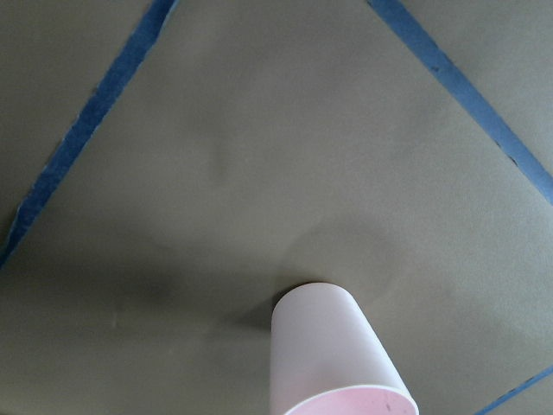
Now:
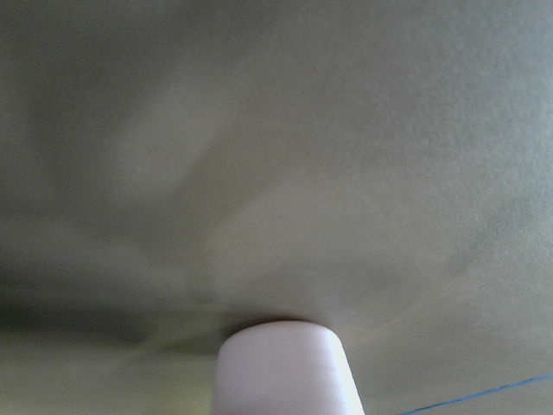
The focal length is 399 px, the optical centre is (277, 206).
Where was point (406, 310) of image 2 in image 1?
[400, 276]
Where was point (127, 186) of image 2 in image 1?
[235, 168]
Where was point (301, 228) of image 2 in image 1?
[323, 196]
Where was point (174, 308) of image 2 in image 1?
[247, 272]
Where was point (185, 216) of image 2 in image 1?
[261, 189]
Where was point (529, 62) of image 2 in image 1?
[413, 91]
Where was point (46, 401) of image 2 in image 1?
[133, 401]
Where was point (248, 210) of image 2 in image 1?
[294, 183]
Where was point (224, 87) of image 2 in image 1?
[284, 111]
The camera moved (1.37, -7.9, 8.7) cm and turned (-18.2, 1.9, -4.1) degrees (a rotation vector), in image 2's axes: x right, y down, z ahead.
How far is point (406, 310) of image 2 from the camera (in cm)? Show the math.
Match in image 1: (400, 276)
Lens distortion: small
Corrected for the turn = (400, 276) rotated by (18.2, -1.9, 4.1) degrees = (384, 156)
Shift in y = 156 - 310 = -154 px
Pixels from centre = 156 - 206 = -50 px
Depth = (focal length × move down - pixels from centre × move ahead) / shift = (399 × (-7.9) - (-50) × 8.7) / (-154) = (-3152.1 - (-435)) / (-154) = -2717.1 / (-154) = 17.6 cm
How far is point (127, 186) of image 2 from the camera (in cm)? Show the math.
Match in image 1: (235, 168)
Lens distortion: small
Corrected for the turn = (235, 168) rotated by (18.2, -1.9, 4.1) degrees = (225, 27)
Shift in y = 27 - 186 = -159 px
Pixels from centre = 27 - 206 = -179 px
Depth = (focal length × move down - pixels from centre × move ahead) / shift = (399 × (-7.9) - (-179) × 8.7) / (-159) = (-3152.1 - (-1557.3)) / (-159) = -1594.8 / (-159) = 10.0 cm
